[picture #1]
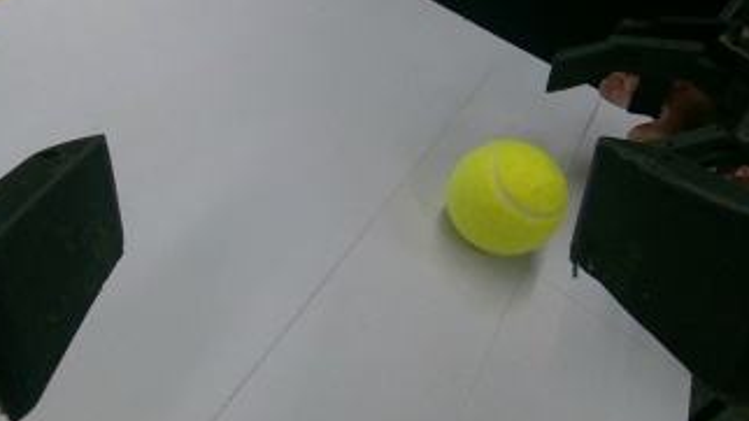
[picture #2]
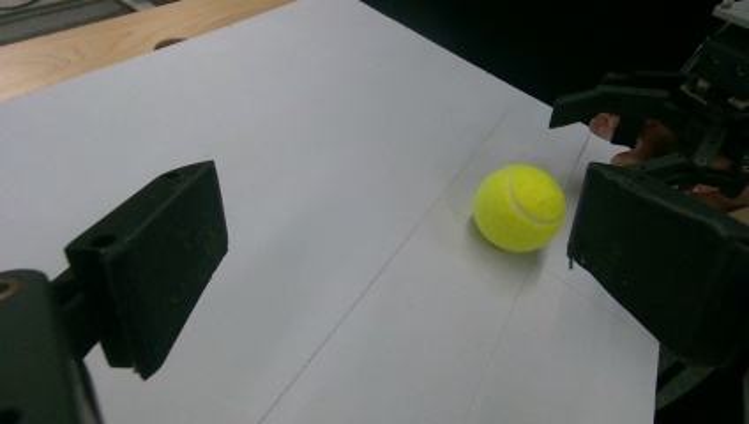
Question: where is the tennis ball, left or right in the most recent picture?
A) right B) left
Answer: A) right

